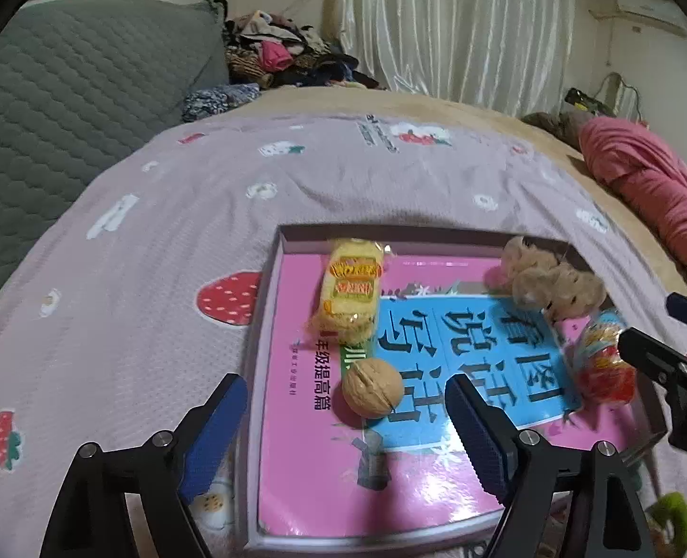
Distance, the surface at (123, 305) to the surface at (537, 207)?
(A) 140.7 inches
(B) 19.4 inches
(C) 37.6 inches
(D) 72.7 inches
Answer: (B) 19.4 inches
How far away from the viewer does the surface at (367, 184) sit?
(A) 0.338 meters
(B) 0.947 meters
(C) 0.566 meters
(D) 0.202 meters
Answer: (A) 0.338 meters
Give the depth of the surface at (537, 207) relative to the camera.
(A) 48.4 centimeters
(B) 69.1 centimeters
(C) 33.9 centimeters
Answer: (C) 33.9 centimeters
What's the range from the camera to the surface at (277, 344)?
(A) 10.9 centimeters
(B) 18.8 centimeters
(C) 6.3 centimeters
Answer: (B) 18.8 centimeters
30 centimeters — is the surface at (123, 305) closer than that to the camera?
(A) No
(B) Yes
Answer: (B) Yes
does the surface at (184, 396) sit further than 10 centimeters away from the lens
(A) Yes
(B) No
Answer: (A) Yes
